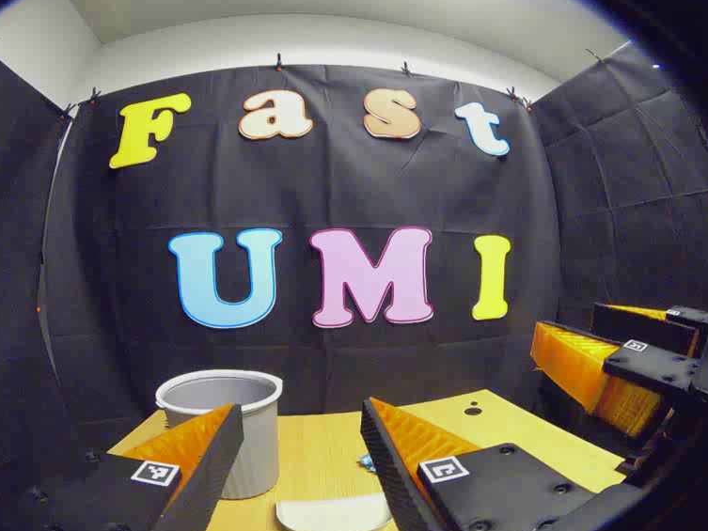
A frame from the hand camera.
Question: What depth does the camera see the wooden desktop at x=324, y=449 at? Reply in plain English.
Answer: Somewhere near 56.9 centimetres.

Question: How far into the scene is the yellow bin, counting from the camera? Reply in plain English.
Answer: There isn't a yellow bin in this view.

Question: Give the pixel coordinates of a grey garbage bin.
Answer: x=260, y=447

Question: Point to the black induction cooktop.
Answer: I can't find the black induction cooktop in this picture.

